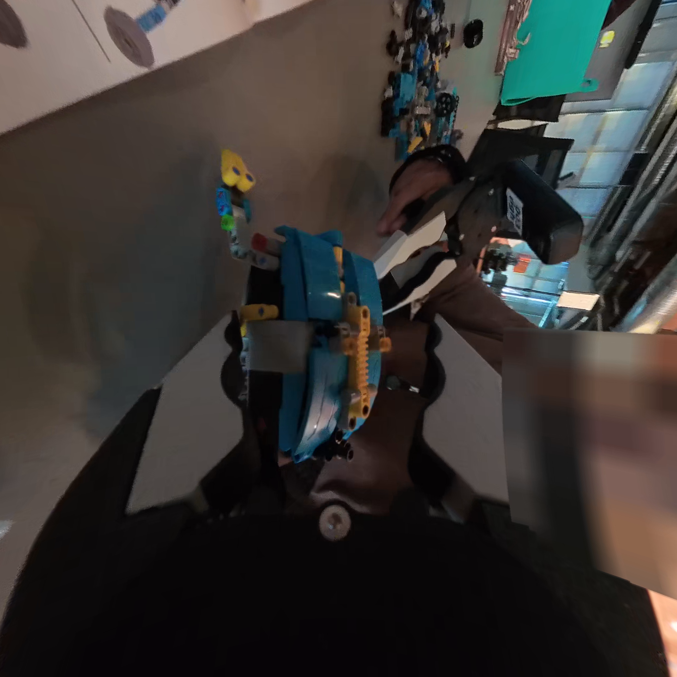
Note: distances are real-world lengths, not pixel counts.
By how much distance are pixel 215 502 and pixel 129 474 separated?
20 mm

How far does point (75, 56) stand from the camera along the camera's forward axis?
0.100 m

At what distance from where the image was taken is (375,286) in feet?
0.556

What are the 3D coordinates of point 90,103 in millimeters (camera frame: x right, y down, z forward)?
(-96, -91, 110)

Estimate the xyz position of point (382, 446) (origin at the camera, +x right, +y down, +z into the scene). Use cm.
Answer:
(6.8, 16.8, 44.2)

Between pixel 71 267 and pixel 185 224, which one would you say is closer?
pixel 71 267

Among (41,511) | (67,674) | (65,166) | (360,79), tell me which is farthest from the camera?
(360,79)

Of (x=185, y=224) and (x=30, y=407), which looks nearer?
(x=30, y=407)

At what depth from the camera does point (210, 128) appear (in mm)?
154

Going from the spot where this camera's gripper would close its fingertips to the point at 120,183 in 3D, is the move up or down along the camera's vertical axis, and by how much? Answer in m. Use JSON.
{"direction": "up", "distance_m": 0.054}

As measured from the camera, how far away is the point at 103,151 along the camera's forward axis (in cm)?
11.7

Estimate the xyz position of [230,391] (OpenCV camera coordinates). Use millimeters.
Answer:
(-34, 17, 90)

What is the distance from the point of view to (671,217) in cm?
413.9

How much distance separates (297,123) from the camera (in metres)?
0.209

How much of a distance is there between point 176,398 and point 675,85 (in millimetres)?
7440

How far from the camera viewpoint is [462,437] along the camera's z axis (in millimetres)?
72

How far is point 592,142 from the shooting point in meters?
4.984

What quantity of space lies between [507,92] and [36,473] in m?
1.643

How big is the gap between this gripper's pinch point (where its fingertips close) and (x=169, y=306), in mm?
95

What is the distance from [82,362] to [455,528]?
0.528 ft

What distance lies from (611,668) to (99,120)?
203 millimetres

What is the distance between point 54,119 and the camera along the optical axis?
103 mm

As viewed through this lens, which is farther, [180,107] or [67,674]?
[180,107]

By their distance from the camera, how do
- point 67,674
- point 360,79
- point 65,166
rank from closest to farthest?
point 67,674 < point 65,166 < point 360,79

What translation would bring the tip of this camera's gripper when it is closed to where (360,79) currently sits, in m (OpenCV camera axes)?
(0.021, -0.227, 0.112)

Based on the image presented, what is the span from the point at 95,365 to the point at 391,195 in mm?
303

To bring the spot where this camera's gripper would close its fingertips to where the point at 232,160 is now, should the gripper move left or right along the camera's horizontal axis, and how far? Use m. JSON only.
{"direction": "left", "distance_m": 0.052}
